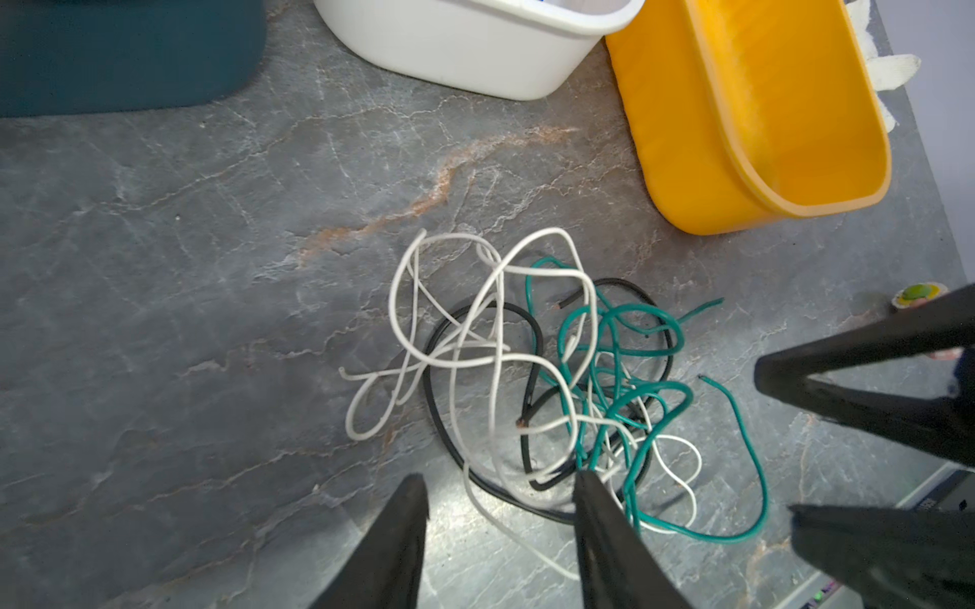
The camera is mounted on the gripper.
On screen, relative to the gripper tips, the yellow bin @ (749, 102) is higher.
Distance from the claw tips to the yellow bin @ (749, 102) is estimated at 346 millimetres.
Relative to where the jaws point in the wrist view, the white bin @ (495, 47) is 114 millimetres up.
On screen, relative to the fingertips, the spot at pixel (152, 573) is lower.
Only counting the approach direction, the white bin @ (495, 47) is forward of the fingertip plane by 125 millimetres.
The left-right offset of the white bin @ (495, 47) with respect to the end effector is 3 millimetres right.
